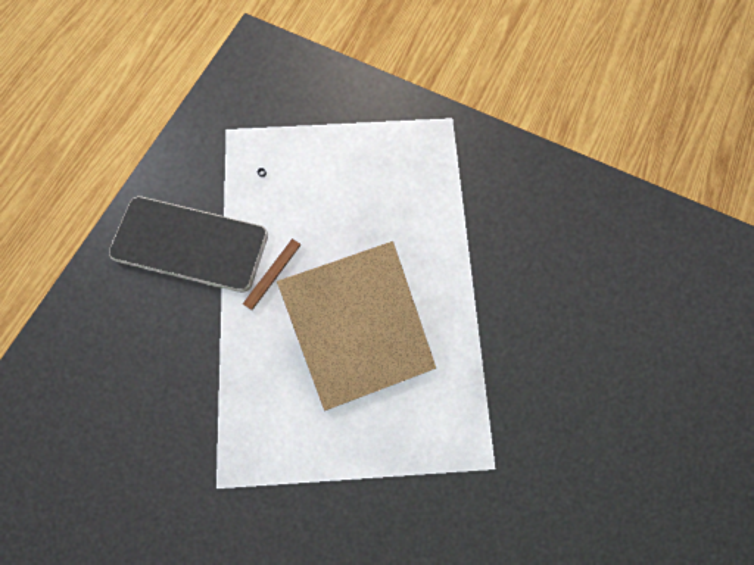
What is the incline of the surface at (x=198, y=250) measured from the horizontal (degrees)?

0°

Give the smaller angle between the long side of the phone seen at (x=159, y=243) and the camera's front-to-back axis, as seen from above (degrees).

78°

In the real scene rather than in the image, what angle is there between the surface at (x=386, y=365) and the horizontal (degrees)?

19°

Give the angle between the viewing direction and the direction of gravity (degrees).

14°

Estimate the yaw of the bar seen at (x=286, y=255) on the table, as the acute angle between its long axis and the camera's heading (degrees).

32°

